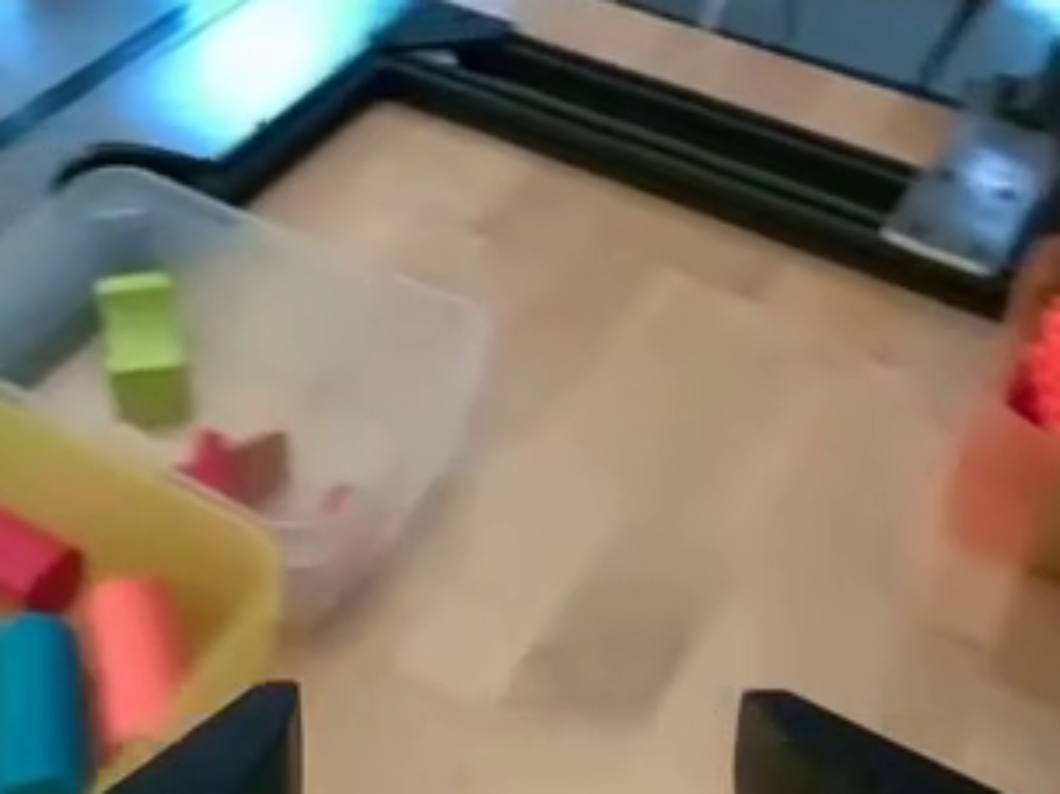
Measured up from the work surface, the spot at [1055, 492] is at 4 cm.
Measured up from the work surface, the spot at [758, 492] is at 0 cm.
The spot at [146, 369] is 3 cm above the work surface.
